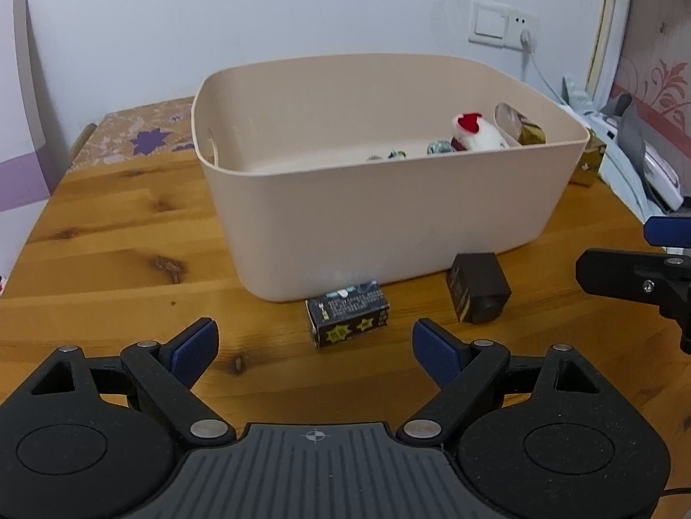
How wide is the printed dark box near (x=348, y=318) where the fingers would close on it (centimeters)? About 3.2 cm.
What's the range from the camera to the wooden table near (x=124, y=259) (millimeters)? Looks like 291 mm.
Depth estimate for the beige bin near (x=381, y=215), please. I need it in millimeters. Roughly 200 mm.
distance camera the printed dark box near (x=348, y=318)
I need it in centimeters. Looks like 22.1 cm.
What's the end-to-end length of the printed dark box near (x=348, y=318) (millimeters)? 52 mm or so.
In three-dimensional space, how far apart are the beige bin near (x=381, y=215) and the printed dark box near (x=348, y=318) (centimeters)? About 6.8 cm.
